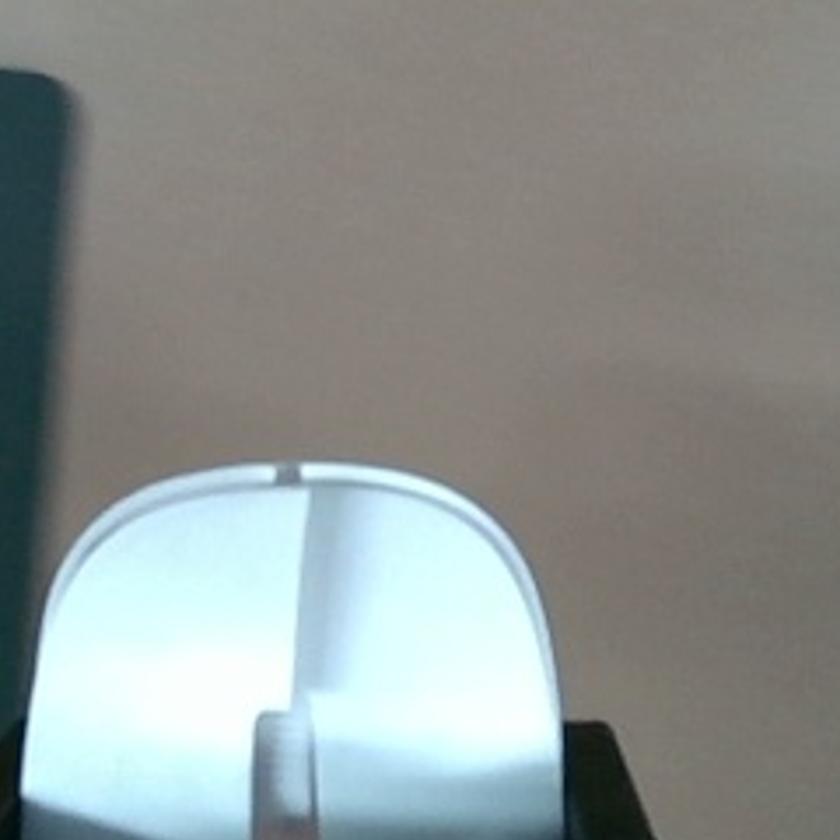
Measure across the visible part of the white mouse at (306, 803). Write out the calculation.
Actual size ≈ 5.7 cm
Edges: (22, 803), (558, 803)
Size in the image = 558 − 22 = 536 px
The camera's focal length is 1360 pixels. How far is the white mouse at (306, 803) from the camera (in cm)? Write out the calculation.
Depth = focal length × actual size / size in the image = 1360 × 5.7 / 536 = 14.5 cm
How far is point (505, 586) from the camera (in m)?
0.150
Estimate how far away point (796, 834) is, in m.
0.333
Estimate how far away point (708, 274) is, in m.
0.313
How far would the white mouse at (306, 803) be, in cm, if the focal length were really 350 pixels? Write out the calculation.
Depth = focal length × actual size / size in the image = 350 × 5.7 / 536 = 3.7 cm
